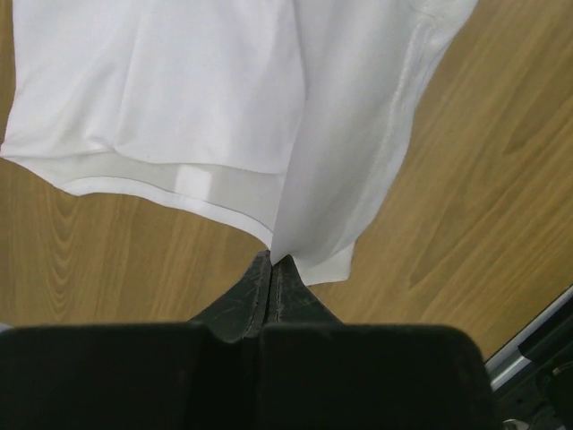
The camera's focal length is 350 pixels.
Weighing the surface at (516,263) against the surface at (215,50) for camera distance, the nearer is the surface at (215,50).
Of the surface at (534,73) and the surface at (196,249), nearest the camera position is the surface at (534,73).
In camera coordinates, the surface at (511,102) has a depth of 8.3 in.
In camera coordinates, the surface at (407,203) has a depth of 9.8 in.
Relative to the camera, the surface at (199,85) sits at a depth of 8.9 in.
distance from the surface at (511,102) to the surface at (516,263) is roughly 4.8 in
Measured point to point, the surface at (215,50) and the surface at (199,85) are 1.0 in apart.
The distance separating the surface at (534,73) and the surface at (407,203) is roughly 4.1 in.
